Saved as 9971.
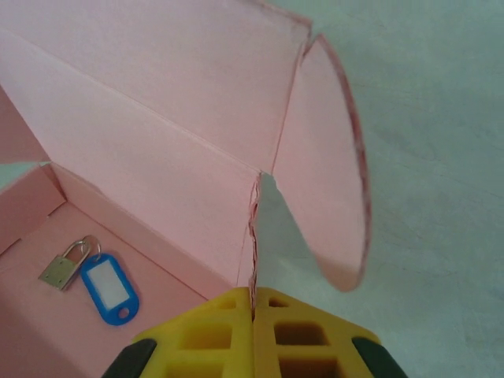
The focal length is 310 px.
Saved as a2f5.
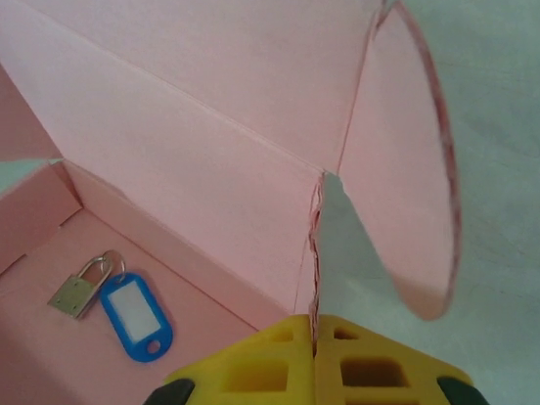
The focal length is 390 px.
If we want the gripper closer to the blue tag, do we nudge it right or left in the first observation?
left
